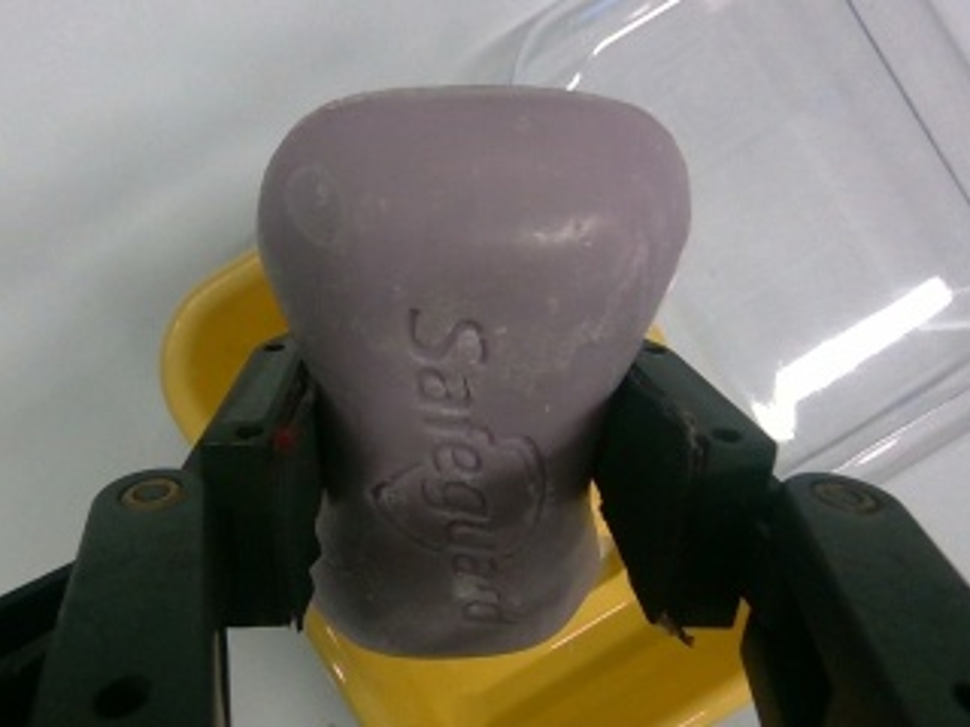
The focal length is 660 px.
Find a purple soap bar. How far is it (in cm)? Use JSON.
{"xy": [474, 207], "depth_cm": 7.0}
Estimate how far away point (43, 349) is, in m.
0.168
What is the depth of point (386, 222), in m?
0.072
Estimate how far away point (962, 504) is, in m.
0.166
